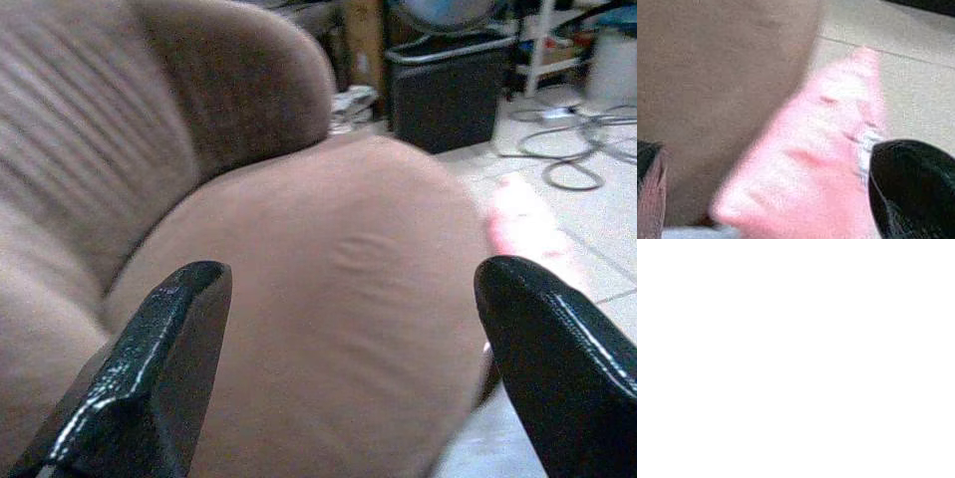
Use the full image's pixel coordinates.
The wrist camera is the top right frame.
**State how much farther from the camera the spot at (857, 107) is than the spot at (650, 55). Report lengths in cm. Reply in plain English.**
Roughly 7.4 centimetres.

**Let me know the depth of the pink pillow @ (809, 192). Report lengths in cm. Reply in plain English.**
Somewhere near 45.9 centimetres.

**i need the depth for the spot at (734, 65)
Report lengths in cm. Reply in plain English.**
49.1 centimetres from the camera.

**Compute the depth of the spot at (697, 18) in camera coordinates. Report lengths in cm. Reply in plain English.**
I'd say 49.9 centimetres.

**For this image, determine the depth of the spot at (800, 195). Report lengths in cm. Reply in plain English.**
The camera is 45.2 centimetres from the spot at (800, 195).

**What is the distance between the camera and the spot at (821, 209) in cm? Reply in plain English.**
47.0 centimetres, roughly.

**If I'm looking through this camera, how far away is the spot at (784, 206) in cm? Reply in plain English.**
Its depth is about 43.8 centimetres.

